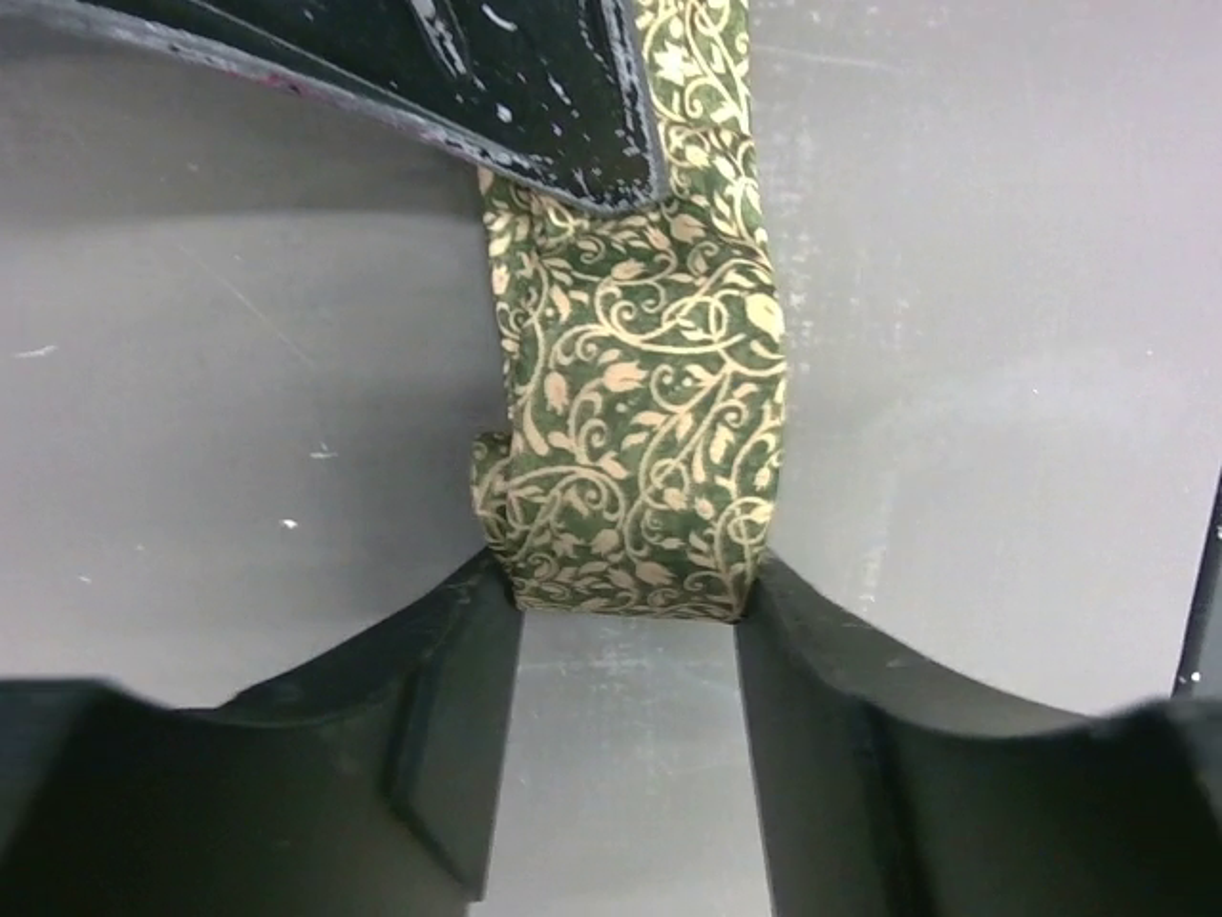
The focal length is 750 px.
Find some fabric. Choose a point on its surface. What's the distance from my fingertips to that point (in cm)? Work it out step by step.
Where the fingertips would meet: at (625, 555), depth: about 14.9 cm
Fabric: at (625, 491), depth: about 11.4 cm
Ahead = object depth - fingertip depth = 11.4 - 14.9 = -3.5 cm
Right of the fingertips: about 0.0 cm
Down from the fingertips: about -1.4 cm
Straight-line distance = sqrt(ahead^2 + right^2 + down^2) = sqrt((-3.5)^2 + 0.0^2 + (-1.4)^2) = 3.8 cm
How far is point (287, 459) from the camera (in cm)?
14.5
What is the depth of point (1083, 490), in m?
0.153
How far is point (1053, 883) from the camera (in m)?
0.042
